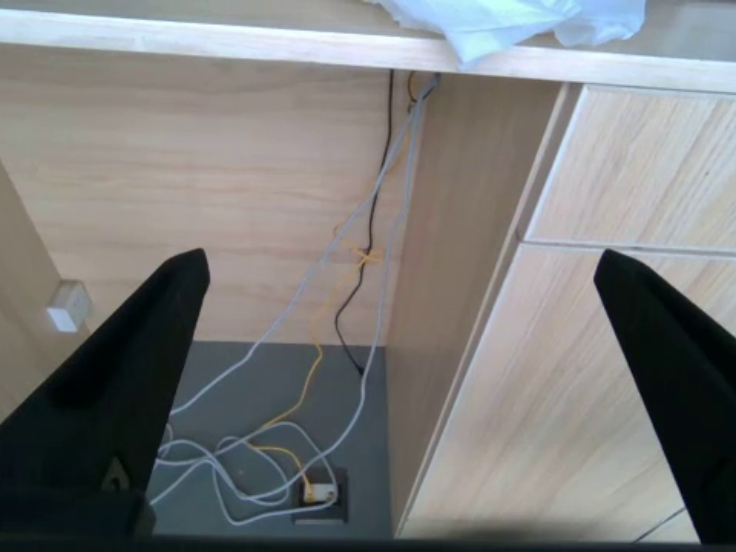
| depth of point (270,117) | 873 mm |
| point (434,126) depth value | 754 mm |
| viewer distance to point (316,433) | 1149 mm |
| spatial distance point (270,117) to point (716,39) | 688 mm |
